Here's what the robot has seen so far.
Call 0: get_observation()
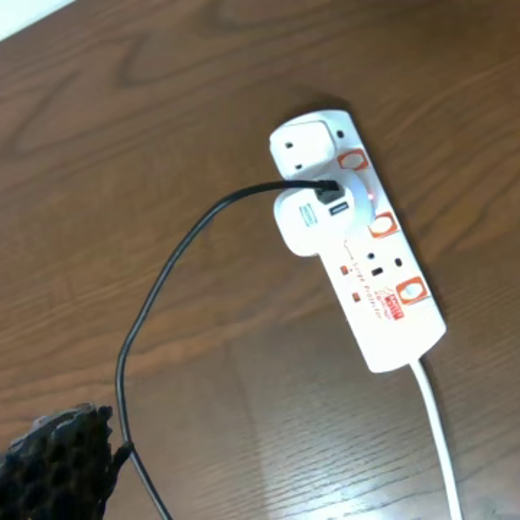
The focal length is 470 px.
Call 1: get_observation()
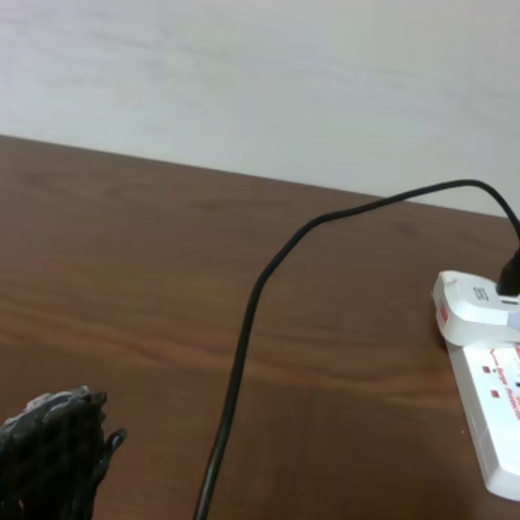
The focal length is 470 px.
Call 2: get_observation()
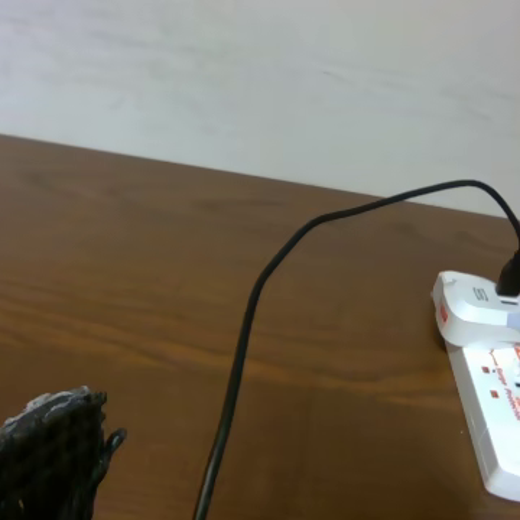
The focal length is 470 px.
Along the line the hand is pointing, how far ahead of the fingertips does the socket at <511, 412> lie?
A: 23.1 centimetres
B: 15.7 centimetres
B
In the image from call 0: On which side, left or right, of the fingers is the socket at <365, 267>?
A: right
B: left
A
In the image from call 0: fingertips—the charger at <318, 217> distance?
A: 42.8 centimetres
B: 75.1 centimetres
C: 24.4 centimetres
C
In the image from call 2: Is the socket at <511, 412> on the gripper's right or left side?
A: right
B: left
A
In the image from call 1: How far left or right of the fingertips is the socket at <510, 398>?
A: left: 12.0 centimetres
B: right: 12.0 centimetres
B
